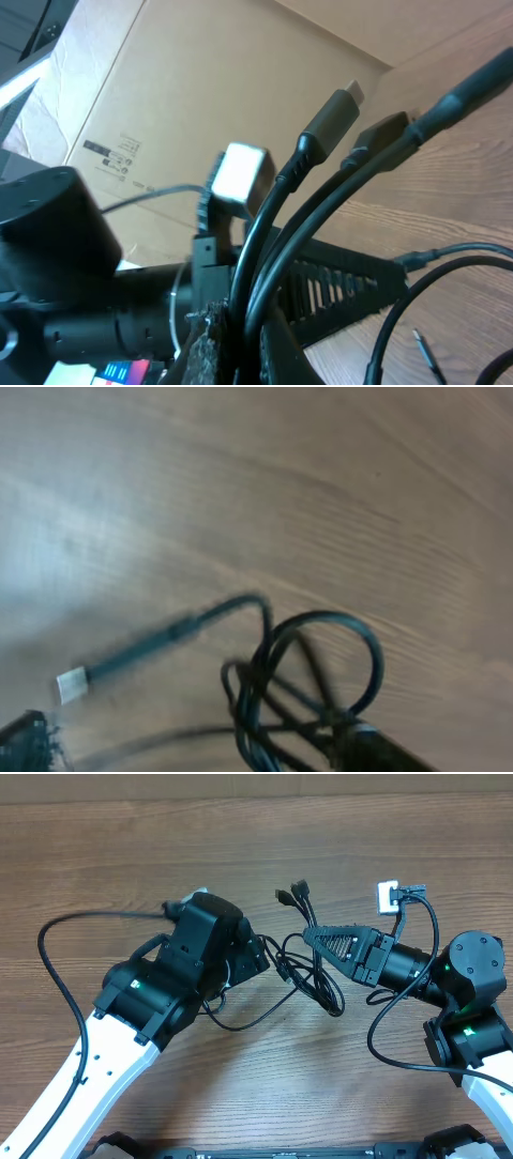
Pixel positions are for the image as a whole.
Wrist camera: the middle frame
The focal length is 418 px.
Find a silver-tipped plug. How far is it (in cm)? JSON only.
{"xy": [72, 685], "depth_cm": 30.9}
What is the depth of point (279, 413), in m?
0.400
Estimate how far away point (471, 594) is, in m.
0.569
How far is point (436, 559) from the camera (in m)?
0.528
